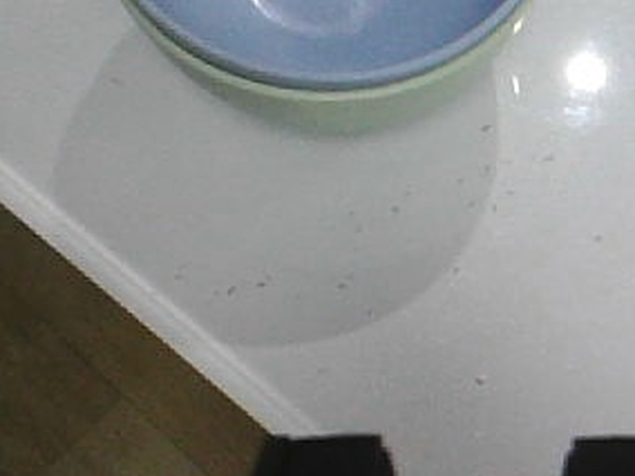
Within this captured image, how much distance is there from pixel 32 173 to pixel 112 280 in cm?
4.6

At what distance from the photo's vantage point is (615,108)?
14.29 inches

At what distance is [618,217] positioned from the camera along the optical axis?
34.7 centimetres

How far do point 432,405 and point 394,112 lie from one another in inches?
3.46

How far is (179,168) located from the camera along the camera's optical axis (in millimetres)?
363

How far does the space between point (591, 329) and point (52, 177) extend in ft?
0.581

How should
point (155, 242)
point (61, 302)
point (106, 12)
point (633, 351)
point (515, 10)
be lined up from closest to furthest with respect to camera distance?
point (515, 10), point (633, 351), point (155, 242), point (106, 12), point (61, 302)

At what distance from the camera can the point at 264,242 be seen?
1.150 ft

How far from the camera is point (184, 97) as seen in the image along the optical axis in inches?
14.68

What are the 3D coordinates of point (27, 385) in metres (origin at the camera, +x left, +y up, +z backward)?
(0.275, -0.142, -1.109)

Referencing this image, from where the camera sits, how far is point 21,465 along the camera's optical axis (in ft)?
3.539

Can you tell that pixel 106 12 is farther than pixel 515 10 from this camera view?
Yes

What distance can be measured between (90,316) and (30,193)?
78.7 cm

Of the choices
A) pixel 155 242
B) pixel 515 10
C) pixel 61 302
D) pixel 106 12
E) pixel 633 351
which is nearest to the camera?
pixel 515 10

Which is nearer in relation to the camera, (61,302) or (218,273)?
(218,273)

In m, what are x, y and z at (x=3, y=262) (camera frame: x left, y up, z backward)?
(0.313, -0.024, -1.162)

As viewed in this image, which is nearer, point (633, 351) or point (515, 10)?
point (515, 10)

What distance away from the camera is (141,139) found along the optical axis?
368mm

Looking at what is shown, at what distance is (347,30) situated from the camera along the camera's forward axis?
36.0 centimetres

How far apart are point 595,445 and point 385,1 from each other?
275 millimetres

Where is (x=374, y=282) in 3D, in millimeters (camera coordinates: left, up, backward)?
(-18, -14, -343)

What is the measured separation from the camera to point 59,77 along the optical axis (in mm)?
379

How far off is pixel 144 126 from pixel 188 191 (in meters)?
0.028
